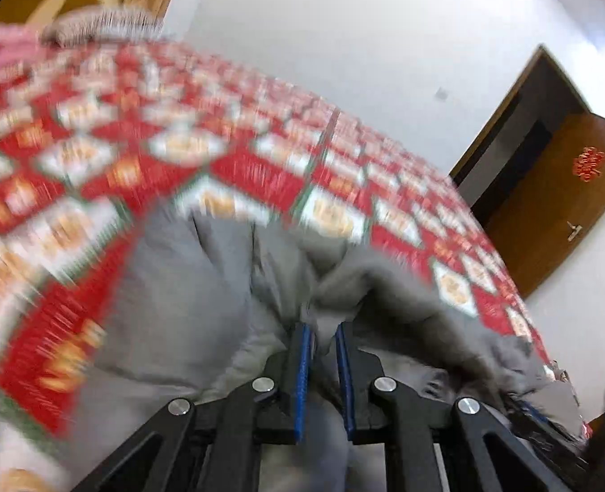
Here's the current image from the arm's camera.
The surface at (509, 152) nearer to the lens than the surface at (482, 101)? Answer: no
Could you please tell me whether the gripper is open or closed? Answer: The gripper is open, with a gap between its two fingers.
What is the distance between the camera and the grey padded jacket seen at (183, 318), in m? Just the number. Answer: 0.09
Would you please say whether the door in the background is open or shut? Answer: Open
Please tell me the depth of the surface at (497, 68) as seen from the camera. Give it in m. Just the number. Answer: 1.32
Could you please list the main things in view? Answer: Grey garment, patterned bedding or cloth, door, wall, gripper fingers
